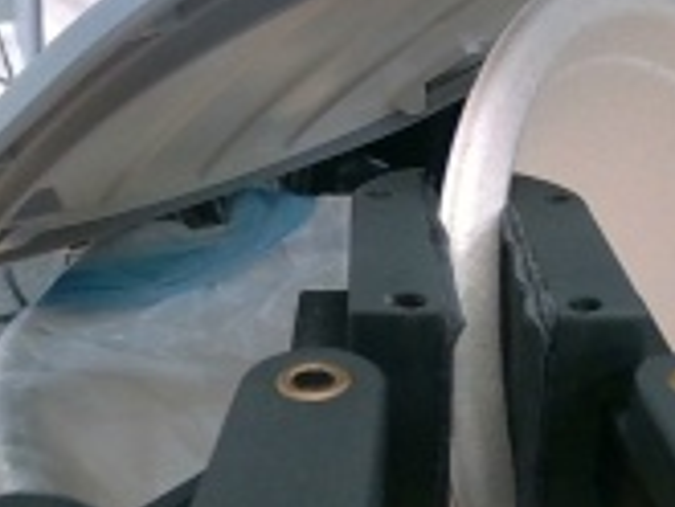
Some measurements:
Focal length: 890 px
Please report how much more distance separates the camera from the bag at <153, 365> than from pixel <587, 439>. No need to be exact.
About 16 centimetres
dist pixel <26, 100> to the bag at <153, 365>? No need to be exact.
About 14 centimetres
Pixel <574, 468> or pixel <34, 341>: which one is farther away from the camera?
Pixel <34, 341>
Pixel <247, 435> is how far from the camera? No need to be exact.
About 7 centimetres
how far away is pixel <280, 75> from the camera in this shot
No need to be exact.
About 21 centimetres
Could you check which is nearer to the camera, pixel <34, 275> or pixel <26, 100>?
Pixel <26, 100>
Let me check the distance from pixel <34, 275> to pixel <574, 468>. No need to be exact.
About 170 centimetres
